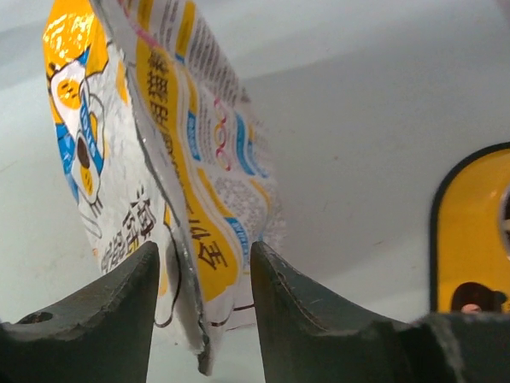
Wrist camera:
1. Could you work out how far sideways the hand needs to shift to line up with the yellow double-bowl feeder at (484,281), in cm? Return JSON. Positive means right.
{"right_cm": 25.8}
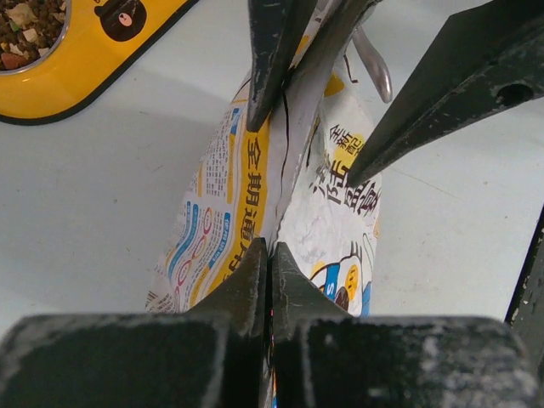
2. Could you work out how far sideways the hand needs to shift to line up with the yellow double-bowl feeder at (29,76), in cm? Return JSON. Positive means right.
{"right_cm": -25.4}
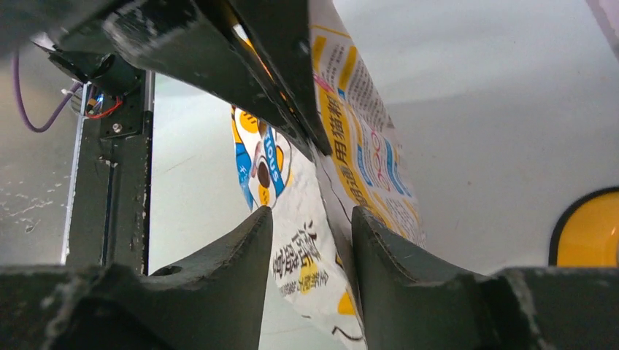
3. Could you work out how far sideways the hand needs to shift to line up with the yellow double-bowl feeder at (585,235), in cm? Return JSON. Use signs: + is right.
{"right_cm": 31.9}
